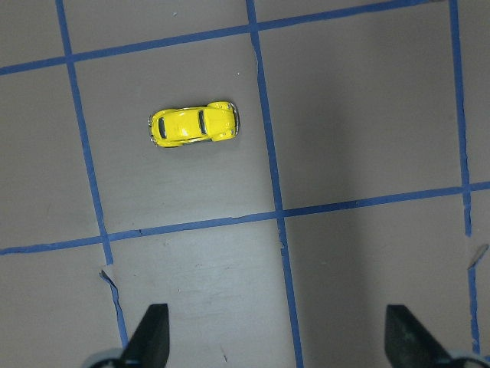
Tell me if the yellow beetle car is wider than 1.6 cm.
Yes.
Can you estimate how long the yellow beetle car is? Use cm. Just the number.
11.4
What's the camera's distance to the yellow beetle car? Use cm. Just the number.
43.2
